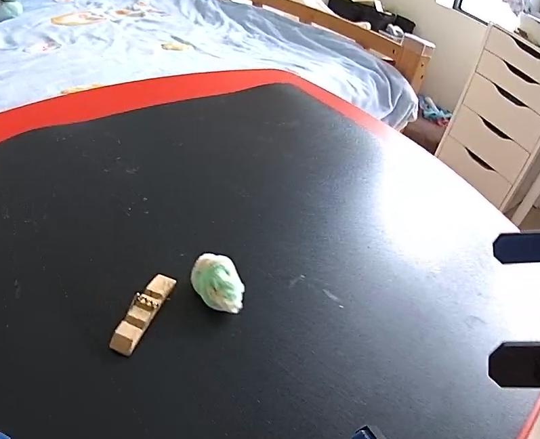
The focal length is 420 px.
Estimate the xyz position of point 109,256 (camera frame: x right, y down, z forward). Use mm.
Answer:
(-101, 21, 250)

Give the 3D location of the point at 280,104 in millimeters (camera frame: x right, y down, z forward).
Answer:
(17, -140, 499)

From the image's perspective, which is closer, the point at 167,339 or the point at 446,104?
the point at 167,339

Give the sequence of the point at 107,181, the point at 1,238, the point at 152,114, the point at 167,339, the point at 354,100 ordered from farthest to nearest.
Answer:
the point at 354,100, the point at 152,114, the point at 107,181, the point at 1,238, the point at 167,339

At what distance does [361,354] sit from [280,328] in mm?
53

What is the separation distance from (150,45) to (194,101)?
479 millimetres

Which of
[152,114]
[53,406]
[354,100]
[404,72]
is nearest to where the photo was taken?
[53,406]

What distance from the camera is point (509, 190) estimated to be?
1423 millimetres

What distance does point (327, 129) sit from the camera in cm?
47.5

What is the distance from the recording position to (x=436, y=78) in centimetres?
203.9

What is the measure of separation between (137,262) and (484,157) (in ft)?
5.089

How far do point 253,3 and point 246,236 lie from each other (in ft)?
3.978

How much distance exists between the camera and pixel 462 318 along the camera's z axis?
290 mm

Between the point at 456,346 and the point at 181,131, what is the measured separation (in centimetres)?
30.3

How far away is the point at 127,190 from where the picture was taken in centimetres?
30.6

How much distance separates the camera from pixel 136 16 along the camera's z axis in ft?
3.460

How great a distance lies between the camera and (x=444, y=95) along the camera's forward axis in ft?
6.697

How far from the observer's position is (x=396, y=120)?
93.4 centimetres

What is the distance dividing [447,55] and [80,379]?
2280 millimetres

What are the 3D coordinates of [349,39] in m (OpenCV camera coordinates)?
(0.233, -0.495, 1.057)

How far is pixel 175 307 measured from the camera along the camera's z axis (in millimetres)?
232

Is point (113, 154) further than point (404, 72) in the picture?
No
